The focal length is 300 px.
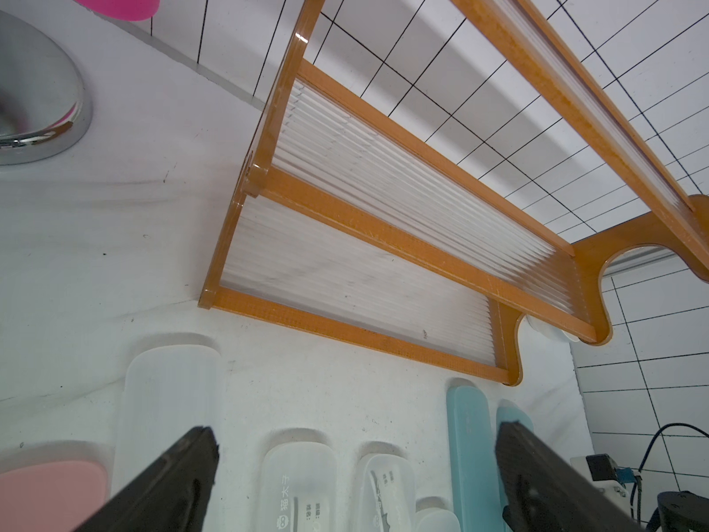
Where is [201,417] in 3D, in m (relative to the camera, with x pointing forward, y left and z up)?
(0.260, 0.136, -0.126)

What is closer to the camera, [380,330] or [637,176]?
[637,176]

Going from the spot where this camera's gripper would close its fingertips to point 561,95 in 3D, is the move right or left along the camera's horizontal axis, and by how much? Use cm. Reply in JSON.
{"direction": "right", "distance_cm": 12.3}

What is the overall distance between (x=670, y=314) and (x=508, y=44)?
29.75 inches

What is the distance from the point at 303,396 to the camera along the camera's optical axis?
1.061 ft

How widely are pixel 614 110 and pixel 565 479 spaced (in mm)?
325

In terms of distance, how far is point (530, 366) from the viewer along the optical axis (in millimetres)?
602

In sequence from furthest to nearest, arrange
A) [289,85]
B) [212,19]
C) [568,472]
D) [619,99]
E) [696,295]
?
[696,295] > [619,99] > [212,19] > [289,85] > [568,472]

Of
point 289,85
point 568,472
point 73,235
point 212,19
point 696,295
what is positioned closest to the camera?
point 568,472

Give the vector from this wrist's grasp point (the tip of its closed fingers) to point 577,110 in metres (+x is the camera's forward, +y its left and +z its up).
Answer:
(0.091, -0.138, 0.139)

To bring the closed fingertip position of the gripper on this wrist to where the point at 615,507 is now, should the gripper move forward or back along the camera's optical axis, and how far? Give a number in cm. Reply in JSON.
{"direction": "back", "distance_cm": 2.7}

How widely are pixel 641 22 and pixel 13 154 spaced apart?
0.648 meters

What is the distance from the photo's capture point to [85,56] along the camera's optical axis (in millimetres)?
313

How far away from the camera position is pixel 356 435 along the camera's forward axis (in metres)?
0.345

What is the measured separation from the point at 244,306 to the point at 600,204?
2.200 ft

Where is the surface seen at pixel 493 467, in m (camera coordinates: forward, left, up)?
(0.435, -0.200, -0.271)

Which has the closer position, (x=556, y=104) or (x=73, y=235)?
(x=556, y=104)

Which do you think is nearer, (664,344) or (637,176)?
(637,176)

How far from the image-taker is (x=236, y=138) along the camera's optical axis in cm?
38.5

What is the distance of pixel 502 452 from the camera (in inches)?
3.75

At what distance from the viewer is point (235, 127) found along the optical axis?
390mm

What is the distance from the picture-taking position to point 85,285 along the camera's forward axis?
0.812 ft

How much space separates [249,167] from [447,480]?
430 millimetres

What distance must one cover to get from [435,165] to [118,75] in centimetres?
36.7

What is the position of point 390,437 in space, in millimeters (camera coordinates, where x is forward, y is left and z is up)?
(369, -44, -198)

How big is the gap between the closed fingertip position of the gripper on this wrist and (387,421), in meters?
0.312

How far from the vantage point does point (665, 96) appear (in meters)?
0.418
